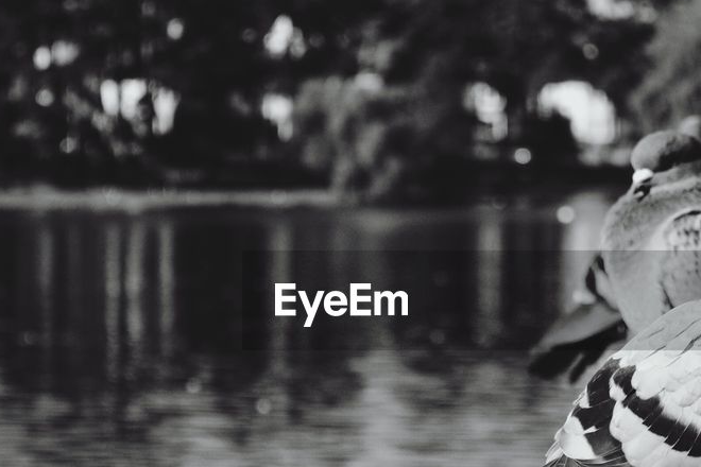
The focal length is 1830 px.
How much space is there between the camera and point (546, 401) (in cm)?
3287

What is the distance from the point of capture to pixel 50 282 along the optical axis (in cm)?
5887

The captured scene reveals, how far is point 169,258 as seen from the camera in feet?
230

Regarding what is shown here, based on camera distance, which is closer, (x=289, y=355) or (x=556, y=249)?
(x=289, y=355)

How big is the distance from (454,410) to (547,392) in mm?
3481

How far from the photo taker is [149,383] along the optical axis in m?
37.0

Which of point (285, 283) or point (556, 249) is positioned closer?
point (285, 283)

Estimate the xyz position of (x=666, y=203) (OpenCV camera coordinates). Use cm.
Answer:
(50, -5, 289)

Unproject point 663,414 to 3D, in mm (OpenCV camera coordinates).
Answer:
(365, 211, 2118)

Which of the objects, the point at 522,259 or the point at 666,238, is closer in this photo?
the point at 666,238

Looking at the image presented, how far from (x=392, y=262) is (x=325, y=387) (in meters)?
25.6

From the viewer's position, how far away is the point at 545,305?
1970 inches

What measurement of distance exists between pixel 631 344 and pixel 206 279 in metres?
61.0

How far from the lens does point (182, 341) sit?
44457 mm

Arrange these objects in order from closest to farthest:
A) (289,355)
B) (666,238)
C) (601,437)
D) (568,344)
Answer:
(601,437), (666,238), (568,344), (289,355)

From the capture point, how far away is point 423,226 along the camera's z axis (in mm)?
77756

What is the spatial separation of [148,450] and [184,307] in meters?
23.6

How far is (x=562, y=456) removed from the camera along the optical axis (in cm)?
218

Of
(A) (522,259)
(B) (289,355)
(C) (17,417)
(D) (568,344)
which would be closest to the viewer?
(D) (568,344)

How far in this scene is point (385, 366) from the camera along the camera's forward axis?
38969mm

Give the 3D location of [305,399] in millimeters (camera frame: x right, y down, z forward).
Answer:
(-852, 3137, 34563)

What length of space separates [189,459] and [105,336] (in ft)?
57.0

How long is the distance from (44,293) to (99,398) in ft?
69.9
